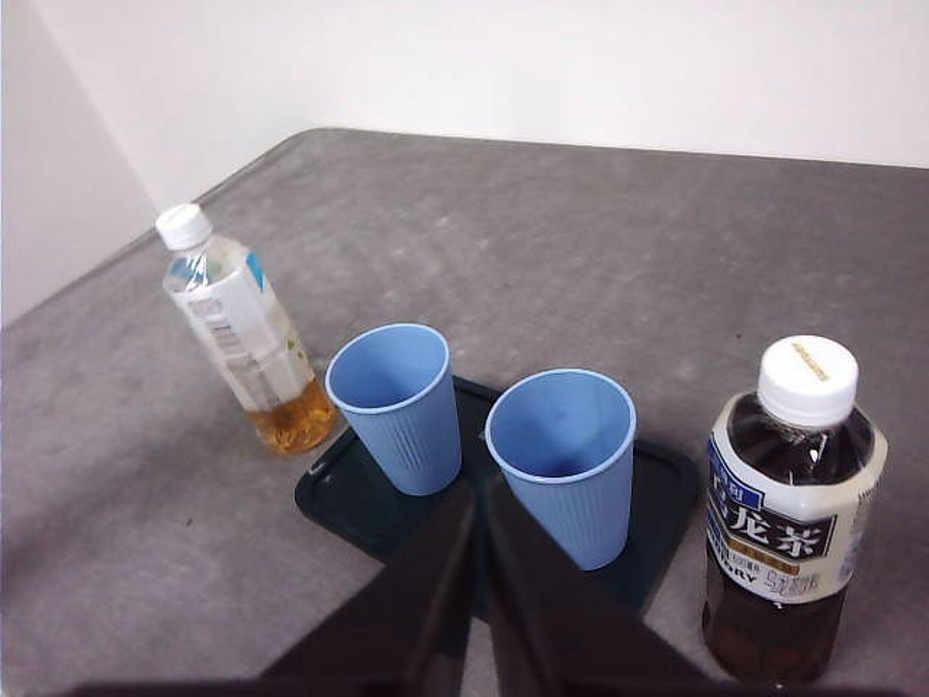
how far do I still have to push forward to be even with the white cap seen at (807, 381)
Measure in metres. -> The approach-axis offset between the TCP and the white cap seen at (807, 381) is 0.116 metres.
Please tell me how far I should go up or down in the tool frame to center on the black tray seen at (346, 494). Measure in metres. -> For the arm to point straight at the black tray seen at (346, 494), its up/down shift in the end effector's frame is 0.209 metres down.
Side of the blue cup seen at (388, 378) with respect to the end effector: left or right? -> To bring the tool in line with the blue cup seen at (388, 378), nudge it left.
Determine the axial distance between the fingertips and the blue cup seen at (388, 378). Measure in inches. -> In the gripper's forward direction, the gap from the tips to the blue cup seen at (388, 378) measures 12.8 inches.
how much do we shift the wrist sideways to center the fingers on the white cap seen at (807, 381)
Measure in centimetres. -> To be in line with the white cap seen at (807, 381), the fingertips should slide 12.1 centimetres right.
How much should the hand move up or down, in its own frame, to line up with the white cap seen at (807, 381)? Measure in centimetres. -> The up/down offset of the white cap seen at (807, 381) from the tool axis, in the gripper's frame, is 2.7 centimetres down.
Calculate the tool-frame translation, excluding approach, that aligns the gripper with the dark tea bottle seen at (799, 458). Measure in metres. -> Aligning the claw with the dark tea bottle seen at (799, 458) in the gripper's frame takes 0.122 metres right and 0.058 metres down.
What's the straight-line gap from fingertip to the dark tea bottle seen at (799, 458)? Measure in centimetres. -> The dark tea bottle seen at (799, 458) lies roughly 17.6 centimetres from the fingertips.
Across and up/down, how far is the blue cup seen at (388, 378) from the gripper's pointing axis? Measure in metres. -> To center the blue cup seen at (388, 378) on the tool axis, the gripper moves 0.063 metres left and 0.119 metres down.
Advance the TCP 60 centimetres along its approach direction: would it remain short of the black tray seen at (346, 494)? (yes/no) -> No.
